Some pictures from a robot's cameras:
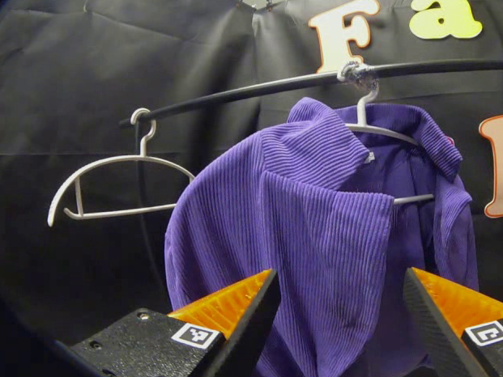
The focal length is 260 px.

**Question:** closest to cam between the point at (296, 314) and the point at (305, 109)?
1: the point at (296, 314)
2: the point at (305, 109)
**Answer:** 1

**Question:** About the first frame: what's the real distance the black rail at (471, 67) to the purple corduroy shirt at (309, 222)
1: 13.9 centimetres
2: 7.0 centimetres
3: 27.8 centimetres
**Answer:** 3

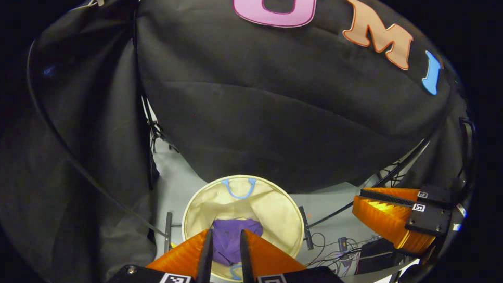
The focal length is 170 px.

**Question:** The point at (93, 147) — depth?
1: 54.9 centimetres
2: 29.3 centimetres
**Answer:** 2

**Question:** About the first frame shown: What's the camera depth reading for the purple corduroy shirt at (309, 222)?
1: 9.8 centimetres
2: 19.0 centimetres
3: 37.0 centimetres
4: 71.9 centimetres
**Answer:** 2

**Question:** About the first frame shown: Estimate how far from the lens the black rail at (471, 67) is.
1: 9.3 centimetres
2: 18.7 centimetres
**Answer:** 2

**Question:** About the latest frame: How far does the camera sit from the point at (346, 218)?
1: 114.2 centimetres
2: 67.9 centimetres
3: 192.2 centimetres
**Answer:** 2

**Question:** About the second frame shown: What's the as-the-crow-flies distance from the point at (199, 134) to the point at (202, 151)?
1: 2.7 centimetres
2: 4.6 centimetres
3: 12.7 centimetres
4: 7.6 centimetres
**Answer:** 4

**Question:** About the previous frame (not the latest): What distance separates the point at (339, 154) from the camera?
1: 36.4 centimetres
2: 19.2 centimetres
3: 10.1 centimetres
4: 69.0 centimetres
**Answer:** 2

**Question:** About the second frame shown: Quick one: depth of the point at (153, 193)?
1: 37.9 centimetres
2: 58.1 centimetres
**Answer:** 2

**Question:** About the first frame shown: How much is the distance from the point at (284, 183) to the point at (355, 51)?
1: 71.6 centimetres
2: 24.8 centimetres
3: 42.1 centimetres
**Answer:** 1

